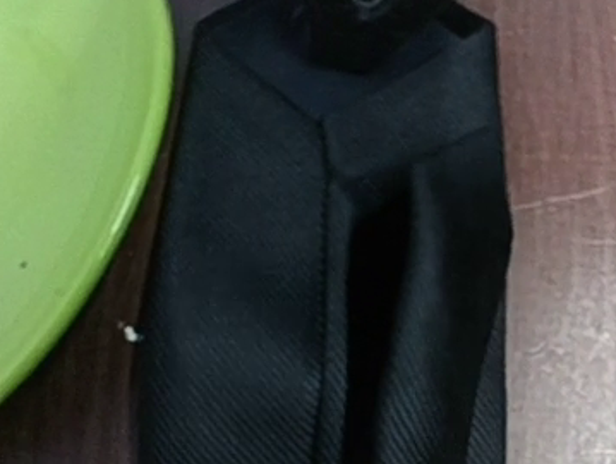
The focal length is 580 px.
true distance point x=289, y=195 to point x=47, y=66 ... 3.0 inches
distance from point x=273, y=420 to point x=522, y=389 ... 1.9 inches
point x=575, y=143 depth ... 4.8 inches
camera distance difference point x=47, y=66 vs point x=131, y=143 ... 1.0 inches
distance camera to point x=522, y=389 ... 4.1 inches
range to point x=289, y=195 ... 4.7 inches
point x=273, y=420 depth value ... 4.0 inches
